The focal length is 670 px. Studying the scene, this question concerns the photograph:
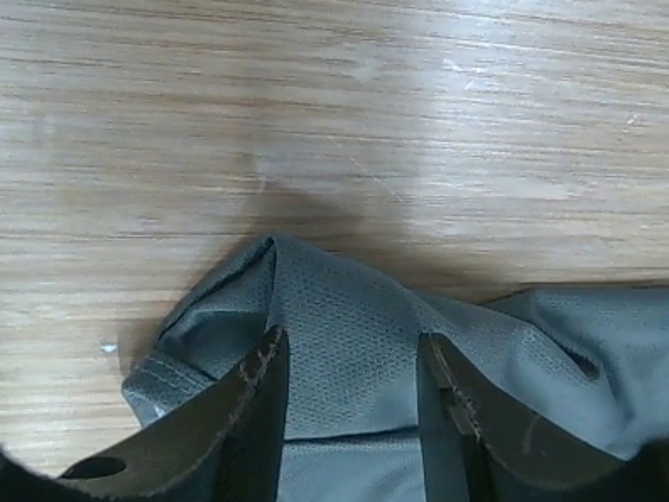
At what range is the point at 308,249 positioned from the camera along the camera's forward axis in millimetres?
158

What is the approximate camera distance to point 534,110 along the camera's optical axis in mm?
151

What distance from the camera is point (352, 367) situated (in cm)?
15.8

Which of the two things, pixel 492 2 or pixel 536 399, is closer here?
pixel 492 2

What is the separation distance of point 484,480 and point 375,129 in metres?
0.092

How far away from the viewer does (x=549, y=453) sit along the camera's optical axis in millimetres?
77

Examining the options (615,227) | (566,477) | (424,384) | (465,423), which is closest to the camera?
(566,477)

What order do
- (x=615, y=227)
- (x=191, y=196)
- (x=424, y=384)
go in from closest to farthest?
(x=424, y=384) < (x=191, y=196) < (x=615, y=227)

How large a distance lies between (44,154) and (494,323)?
11.5 cm

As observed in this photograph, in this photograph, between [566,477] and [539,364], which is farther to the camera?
[539,364]

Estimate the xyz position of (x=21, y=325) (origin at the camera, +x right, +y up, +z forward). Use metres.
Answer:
(-0.077, -0.018, 0.166)

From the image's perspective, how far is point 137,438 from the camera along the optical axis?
3.42 inches

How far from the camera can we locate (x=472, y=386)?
105mm

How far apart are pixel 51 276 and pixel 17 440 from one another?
0.063 meters

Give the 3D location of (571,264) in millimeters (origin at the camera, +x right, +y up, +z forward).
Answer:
(67, -4, 184)

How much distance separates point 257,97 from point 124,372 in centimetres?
8.8

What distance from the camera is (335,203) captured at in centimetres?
15.8

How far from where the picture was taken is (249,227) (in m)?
0.158

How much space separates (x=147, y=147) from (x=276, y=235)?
0.115 feet

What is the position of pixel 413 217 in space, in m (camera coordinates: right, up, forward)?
(0.020, 0.008, 0.164)

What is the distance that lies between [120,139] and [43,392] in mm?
81

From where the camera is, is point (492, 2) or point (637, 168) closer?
point (492, 2)

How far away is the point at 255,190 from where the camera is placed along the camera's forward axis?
152 mm
